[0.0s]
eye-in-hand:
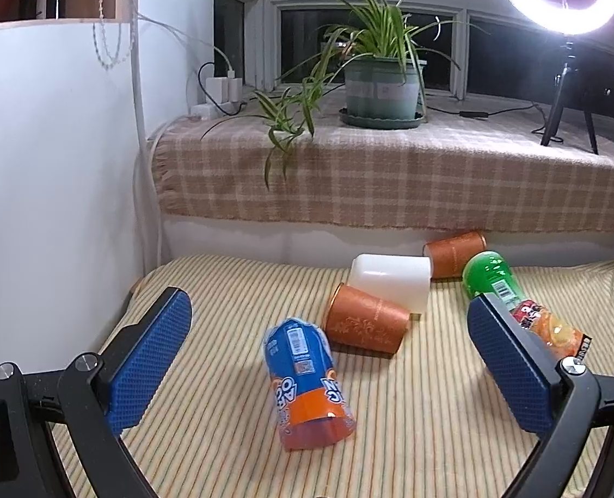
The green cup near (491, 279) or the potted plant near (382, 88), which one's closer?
The green cup.
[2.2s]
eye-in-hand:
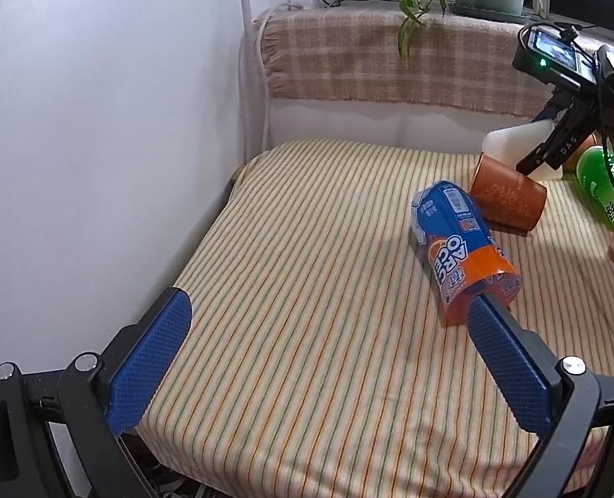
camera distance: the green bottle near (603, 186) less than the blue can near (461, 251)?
No.
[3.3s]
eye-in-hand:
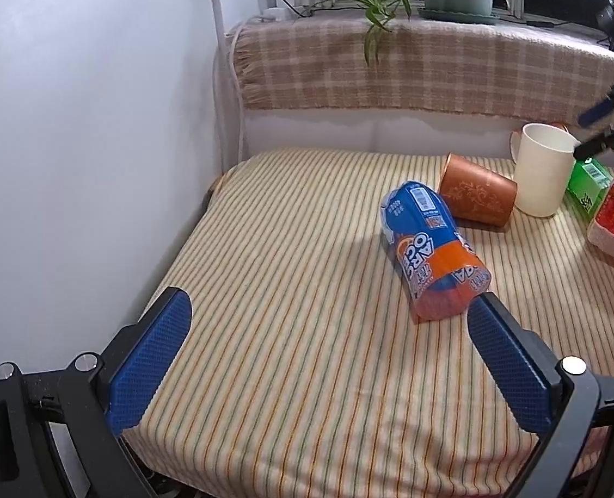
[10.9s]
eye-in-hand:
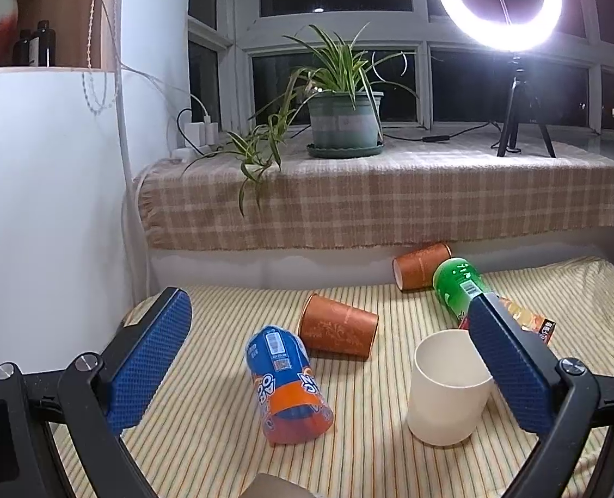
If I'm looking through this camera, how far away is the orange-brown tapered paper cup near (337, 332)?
Approx. 36.8 cm.
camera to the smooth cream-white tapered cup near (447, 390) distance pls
Approx. 21.7 cm.
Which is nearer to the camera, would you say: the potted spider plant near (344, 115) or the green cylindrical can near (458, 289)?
The green cylindrical can.
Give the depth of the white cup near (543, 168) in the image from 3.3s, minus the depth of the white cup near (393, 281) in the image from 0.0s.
-9.4 cm.
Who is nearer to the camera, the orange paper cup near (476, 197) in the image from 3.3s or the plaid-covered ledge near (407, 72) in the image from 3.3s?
The orange paper cup.
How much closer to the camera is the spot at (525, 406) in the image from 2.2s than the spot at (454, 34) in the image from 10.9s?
90.0 cm.
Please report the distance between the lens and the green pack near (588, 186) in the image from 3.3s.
Approx. 29.2 cm.
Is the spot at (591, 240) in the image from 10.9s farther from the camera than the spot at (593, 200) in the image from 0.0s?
Yes.
